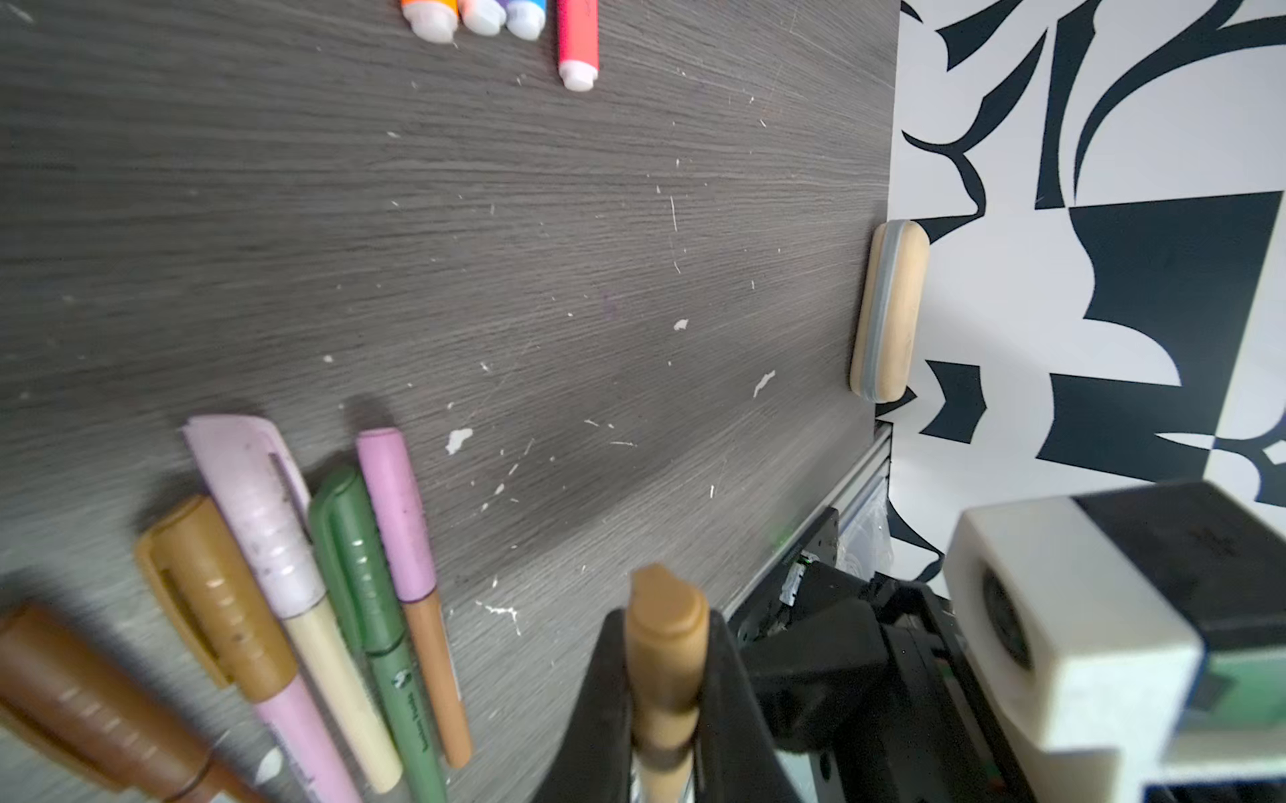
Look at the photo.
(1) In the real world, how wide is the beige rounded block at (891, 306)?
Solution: 5.7 centimetres
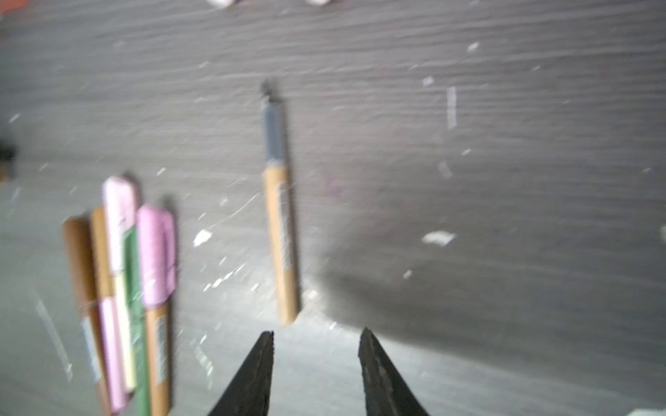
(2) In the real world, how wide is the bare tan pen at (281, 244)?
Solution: 1.6 centimetres
